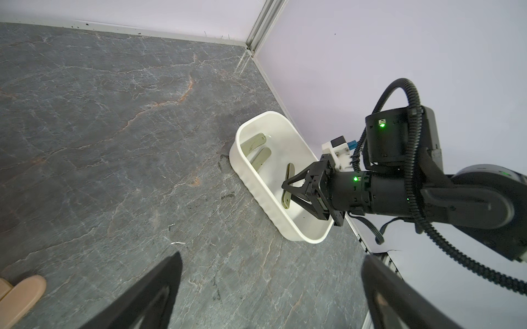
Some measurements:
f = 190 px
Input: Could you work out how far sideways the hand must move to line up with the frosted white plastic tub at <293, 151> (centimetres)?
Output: Right: 6.5cm.
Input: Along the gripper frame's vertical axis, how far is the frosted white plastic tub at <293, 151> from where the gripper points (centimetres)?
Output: Down: 8.4cm.
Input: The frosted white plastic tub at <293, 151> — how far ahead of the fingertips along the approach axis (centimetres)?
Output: 33.0cm.
